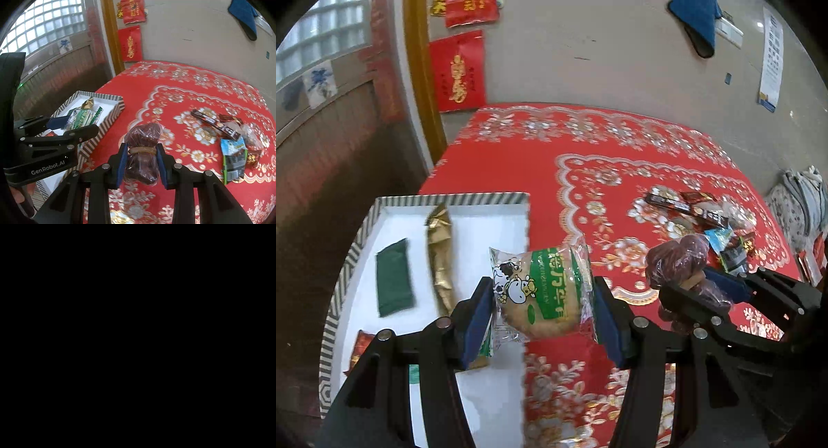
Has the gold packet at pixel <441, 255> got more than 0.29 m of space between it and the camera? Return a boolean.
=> False
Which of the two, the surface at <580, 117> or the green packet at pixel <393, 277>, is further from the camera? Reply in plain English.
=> Of the surface at <580, 117> and the green packet at pixel <393, 277>, the more remote from the camera is the surface at <580, 117>.
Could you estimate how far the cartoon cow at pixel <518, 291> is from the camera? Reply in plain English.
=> The cartoon cow at pixel <518, 291> appears at a camera distance of 0.105 m.
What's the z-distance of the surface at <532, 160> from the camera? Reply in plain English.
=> The camera is separated from the surface at <532, 160> by 0.364 m.
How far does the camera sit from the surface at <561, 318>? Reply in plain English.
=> The distance between the camera and the surface at <561, 318> comes out to 0.103 m.
